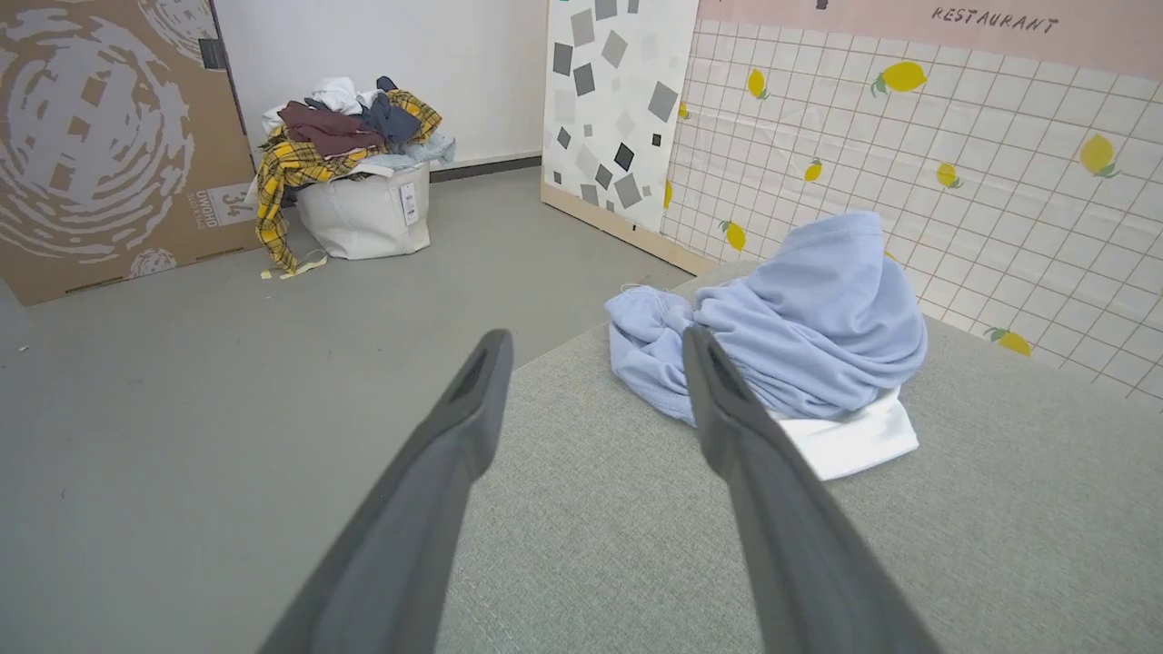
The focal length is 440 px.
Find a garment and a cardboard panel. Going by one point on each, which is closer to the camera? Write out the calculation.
Garment: pixel (799, 318), depth ~ 31.9 cm
Cardboard panel: pixel (110, 137), depth ~ 95.2 cm
Comparison: 31.9 < 95.2
Closer: garment
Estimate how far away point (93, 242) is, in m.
1.022
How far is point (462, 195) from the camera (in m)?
1.799
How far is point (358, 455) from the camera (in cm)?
75.2
